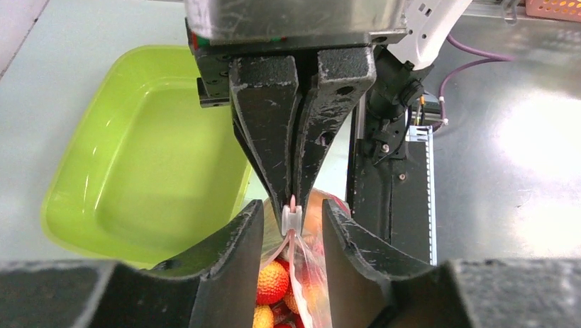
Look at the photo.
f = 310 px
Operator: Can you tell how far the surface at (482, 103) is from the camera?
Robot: 54.6 centimeters
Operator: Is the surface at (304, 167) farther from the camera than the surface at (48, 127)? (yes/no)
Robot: no
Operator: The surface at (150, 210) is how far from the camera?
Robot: 49.4 centimeters
